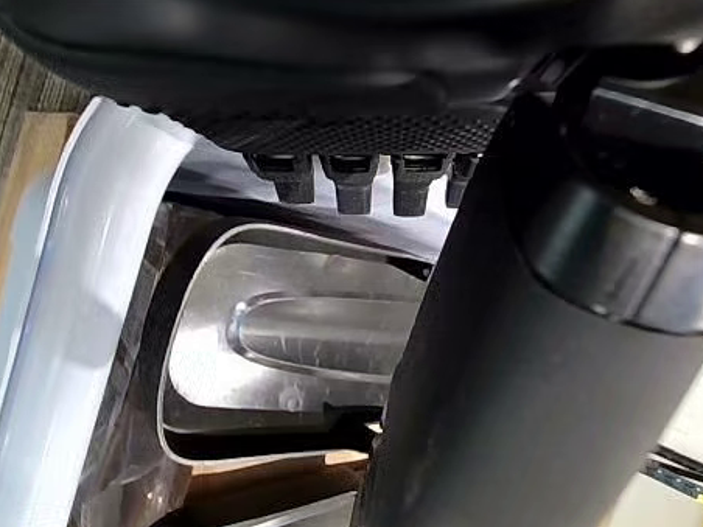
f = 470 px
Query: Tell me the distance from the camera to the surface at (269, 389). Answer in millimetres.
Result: about 311 millimeters
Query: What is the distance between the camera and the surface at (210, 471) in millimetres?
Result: about 326 millimeters
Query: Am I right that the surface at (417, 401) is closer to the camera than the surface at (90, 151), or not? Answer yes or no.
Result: yes
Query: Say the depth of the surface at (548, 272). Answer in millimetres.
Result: about 54 millimeters
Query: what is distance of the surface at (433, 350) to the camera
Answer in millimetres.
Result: about 69 millimeters
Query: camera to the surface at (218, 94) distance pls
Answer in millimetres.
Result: about 62 millimeters
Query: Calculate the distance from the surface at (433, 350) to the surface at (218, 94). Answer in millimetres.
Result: about 46 millimeters
